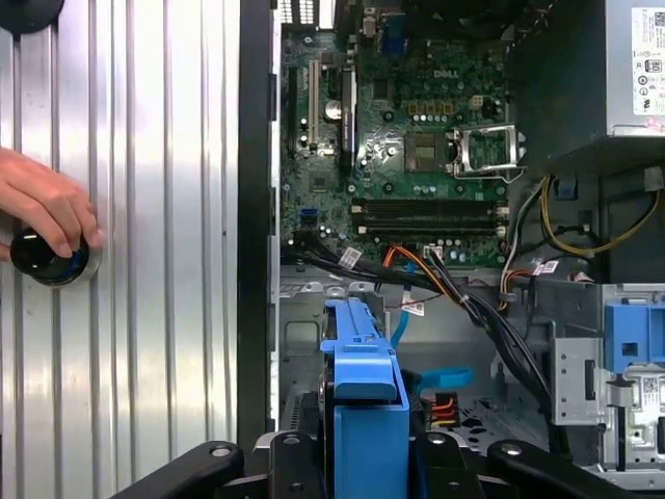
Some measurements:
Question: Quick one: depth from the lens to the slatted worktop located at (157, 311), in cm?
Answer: 44.1 centimetres

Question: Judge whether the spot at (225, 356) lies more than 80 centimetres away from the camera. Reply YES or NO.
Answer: NO

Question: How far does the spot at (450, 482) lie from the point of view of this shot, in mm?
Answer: 91 millimetres

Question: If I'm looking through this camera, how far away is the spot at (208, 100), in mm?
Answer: 446 millimetres

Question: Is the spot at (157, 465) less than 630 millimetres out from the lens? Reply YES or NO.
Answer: YES

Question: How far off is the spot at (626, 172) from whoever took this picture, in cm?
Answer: 41.1 centimetres

